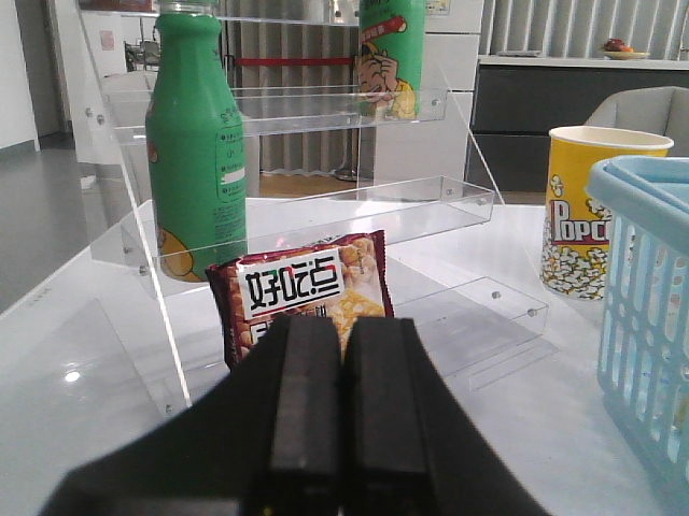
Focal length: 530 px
Between the point at (195,390) and the point at (438,382), the one closer to the camera is the point at (438,382).
The real-world distance between the point at (381,338) and the point at (365,412) is approximately 2.4 cm.
Of the point at (638,118) and the point at (365,412), the one farther from the camera is the point at (638,118).
From the look of it, the point at (381,338) is 10.4 cm from the camera.
Measured from the camera, the point at (532,429) is 39.2 cm away.
The estimated depth of the point at (446,462) from the camera is 7.1 cm.
